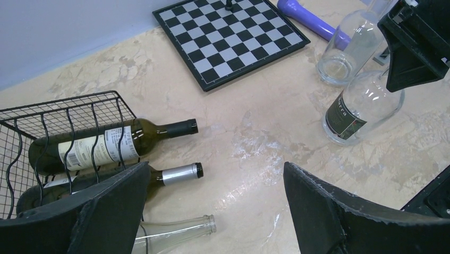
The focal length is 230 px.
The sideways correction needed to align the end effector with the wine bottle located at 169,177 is 3.7 inches left.
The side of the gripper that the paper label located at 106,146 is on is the left.
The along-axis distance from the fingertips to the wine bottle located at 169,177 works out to 4.7 inches.
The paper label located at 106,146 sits 15.5 inches from the camera.
